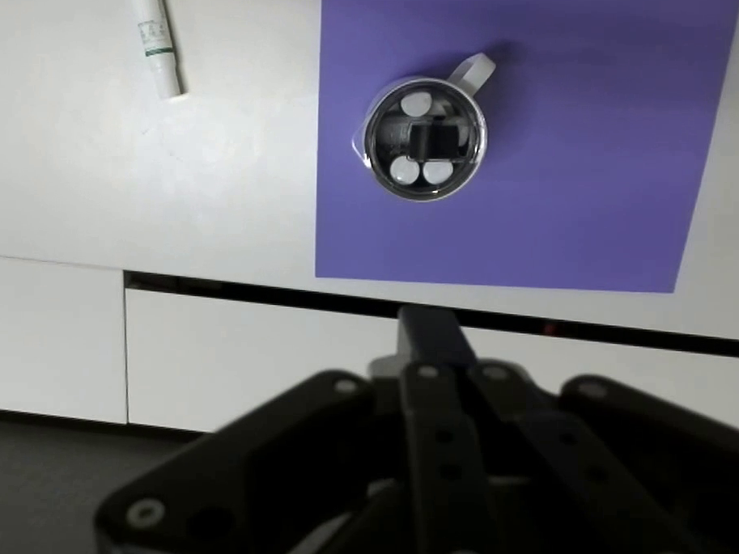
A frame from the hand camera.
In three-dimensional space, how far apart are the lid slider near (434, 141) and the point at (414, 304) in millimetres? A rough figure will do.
190mm.
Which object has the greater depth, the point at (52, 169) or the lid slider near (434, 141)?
The point at (52, 169).
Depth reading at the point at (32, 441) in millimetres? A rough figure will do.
598mm.
